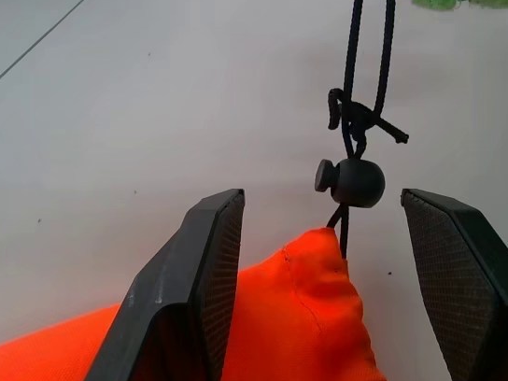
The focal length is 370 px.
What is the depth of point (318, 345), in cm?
9.6
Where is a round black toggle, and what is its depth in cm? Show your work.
Pixel: (355, 182)
Edge pixels: (316, 174), (383, 188)
Apparent size = √((383 − 316)² + (188 − 174)²) = 68 px
True size ≈ 1.9 cm
Distance from the camera = focal length × true size ÷ apparent size = 370 × 1.9 ÷ 68 = 10.3 cm
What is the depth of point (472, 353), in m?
0.066
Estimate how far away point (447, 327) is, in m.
0.076
